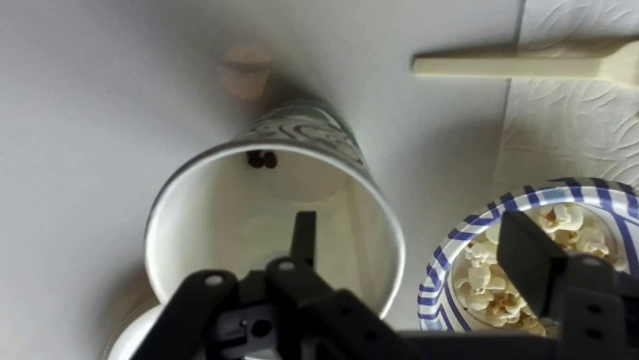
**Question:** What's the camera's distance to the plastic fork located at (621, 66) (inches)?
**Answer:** approx. 8.4 in

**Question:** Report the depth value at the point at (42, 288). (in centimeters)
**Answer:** approx. 30.6 cm

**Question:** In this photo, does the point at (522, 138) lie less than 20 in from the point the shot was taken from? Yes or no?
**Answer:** yes

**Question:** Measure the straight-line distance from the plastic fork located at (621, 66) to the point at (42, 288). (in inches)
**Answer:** approx. 14.6 in

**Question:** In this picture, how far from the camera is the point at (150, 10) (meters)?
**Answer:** approx. 0.224 m

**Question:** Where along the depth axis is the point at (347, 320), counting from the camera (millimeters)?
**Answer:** approx. 91 mm

